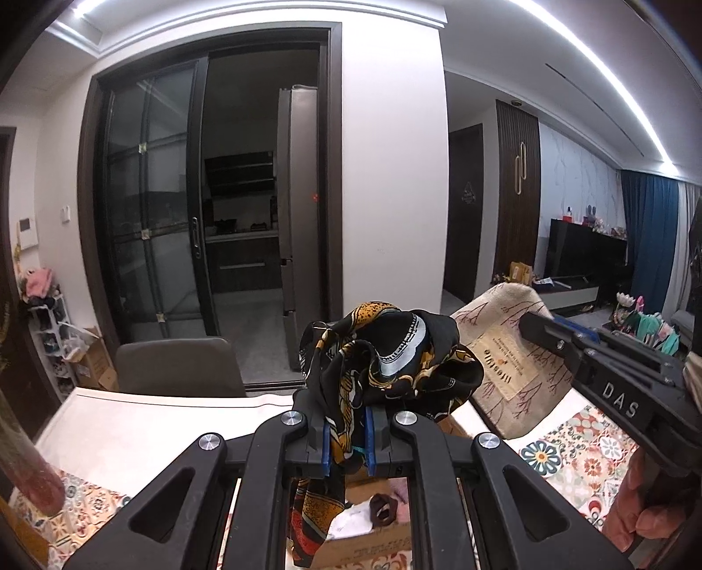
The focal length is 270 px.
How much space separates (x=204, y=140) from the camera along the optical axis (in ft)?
8.51

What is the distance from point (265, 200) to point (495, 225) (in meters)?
2.73

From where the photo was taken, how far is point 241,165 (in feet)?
9.32

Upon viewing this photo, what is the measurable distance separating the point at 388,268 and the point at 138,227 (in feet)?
4.72

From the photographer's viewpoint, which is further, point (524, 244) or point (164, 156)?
point (524, 244)

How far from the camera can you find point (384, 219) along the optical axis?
1.32m

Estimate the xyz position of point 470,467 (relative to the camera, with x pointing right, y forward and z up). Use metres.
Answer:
(0.036, 0.062, -0.050)

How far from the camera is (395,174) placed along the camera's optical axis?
1249 millimetres

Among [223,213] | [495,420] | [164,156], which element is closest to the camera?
[495,420]

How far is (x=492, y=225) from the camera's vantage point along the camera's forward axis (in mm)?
2421

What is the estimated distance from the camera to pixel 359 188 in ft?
4.08

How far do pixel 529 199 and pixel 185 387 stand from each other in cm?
314.0

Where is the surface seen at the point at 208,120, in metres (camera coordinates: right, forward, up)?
(-1.739, 2.488, 2.211)

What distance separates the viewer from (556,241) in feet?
7.71

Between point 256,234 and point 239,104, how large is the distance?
169.1 centimetres

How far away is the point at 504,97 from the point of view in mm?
1758

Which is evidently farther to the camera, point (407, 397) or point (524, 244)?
point (524, 244)

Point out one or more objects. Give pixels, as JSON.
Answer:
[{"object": "cardboard box", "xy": [368, 544]}, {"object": "dark glass sliding door", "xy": [153, 211]}]
